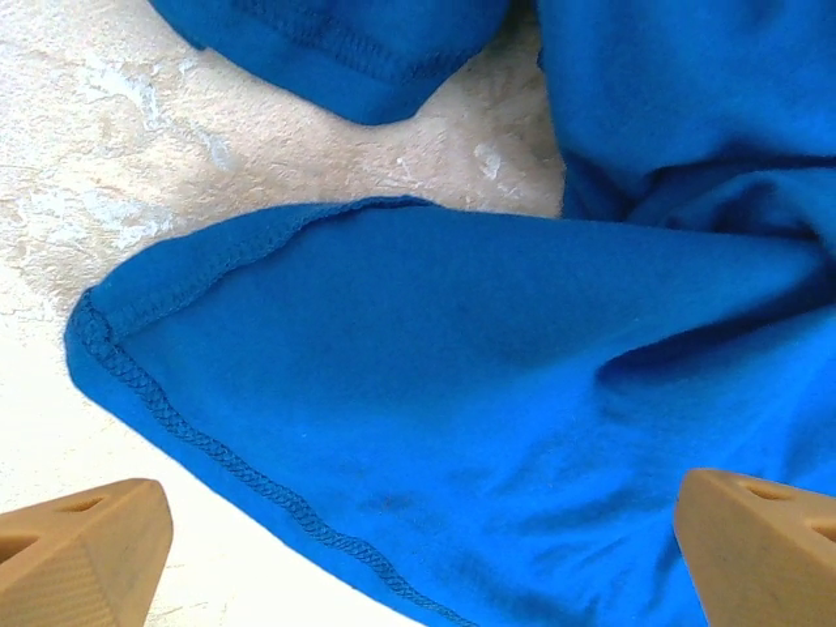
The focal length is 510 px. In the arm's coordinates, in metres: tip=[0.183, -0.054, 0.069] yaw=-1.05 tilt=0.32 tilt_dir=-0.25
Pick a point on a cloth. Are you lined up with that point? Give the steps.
Cloth: pixel (463, 405)
Spot straight below the gripper: (386, 418)
Offset right in the picture: about 0.019 m
Offset up in the picture: about 0.003 m
Picture right, in the arm's axes = (cos(yaw), sin(yaw)) = (cos(-1.05), sin(-1.05)) = (0.498, -0.867)
Picture up, in the arm's axes = (-sin(yaw), cos(yaw)) = (0.867, 0.498)
Move = offset right * picture right + offset up * picture up = 0.019 * (0.498, -0.867) + 0.003 * (0.867, 0.498) = (0.012, -0.015) m
New position = tip + move = (0.183, -0.054) + (0.012, -0.015) = (0.195, -0.069) m
Distance to move = sqrt(0.012^2 + (-0.015)^2) = 0.019 m
Lined up (within 0.02 m)? 0.019 < 0.02, so yes
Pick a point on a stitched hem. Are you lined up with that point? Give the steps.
Stitched hem: pixel (88, 325)
Spot straight below the gripper: (386, 418)
Offset right in the picture: about -0.069 m
Offset up in the picture: about 0.023 m
Picture right, in the arm's axes = (cos(yaw), sin(yaw)) = (cos(-1.05), sin(-1.05)) = (0.498, -0.867)
Picture up, in the arm's axes = (-sin(yaw), cos(yaw)) = (0.867, 0.498)
Move = offset right * picture right + offset up * picture up = -0.069 * (0.498, -0.867) + 0.023 * (0.867, 0.498) = (-0.014, 0.071) m
New position = tip + move = (0.183, -0.054) + (-0.014, 0.071) = (0.169, 0.017) m
Distance to move = sqrt((-0.014)^2 + 0.071^2) = 0.072 m
Lined up (within 0.02 m)? 0.072 >= 0.02, so no
